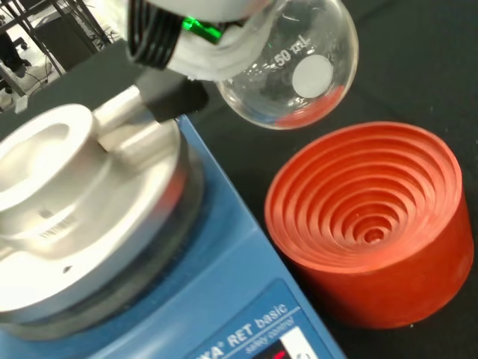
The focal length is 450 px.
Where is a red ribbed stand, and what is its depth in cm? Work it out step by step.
Position in the image: (366, 207)
Edges: (319, 139), (444, 304)
Span in pixels = √((444 − 319)² + (304 − 139)²) = 207 px
True span ≈ 10.6 cm
Distance = focal length × true span ÷ span in pixels = 450 × 10.6 ÷ 207 = 23.0 cm
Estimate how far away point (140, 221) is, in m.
0.21
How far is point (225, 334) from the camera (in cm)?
18.8
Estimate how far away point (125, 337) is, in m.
0.21
